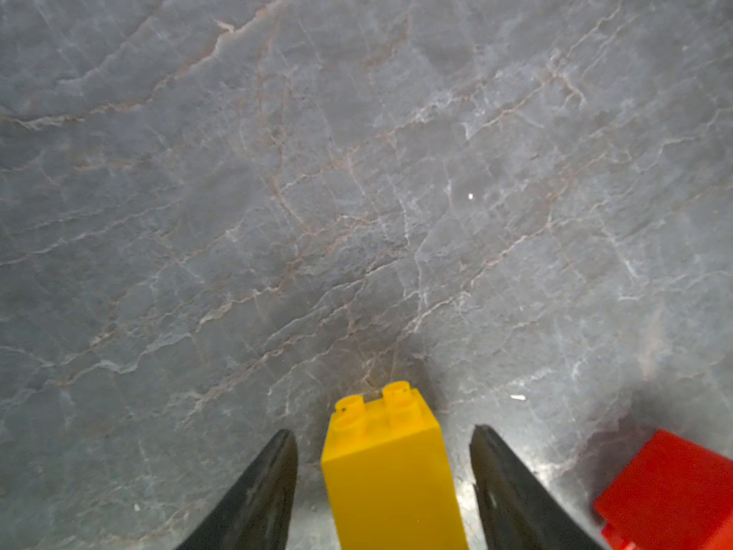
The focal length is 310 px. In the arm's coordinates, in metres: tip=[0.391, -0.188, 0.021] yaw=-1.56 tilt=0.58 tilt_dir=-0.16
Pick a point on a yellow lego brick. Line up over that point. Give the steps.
Yellow lego brick: at (386, 466)
Where the gripper would land: (381, 451)
Offset right in the picture ≈ 0.000 m
Offset up in the picture ≈ 0.003 m
Picture right, in the arm's axes = (cos(yaw), sin(yaw)) = (cos(-1.56), sin(-1.56)) = (0.011, -1.000)
Picture up, in the arm's axes = (-sin(yaw), cos(yaw)) = (1.000, 0.011)
Move = offset right × picture right + offset up × picture up = 0.000 × (0.011, -1.000) + 0.003 × (1.000, 0.011) = (0.003, 0.000) m
Target = tip + move = (0.391, -0.188) + (0.003, 0.000) = (0.394, -0.188) m
Distance to move = √(0.003² + 0.000²) = 0.003 m
Already lined up (within 0.02 m)? 0.003 < 0.02, so yes
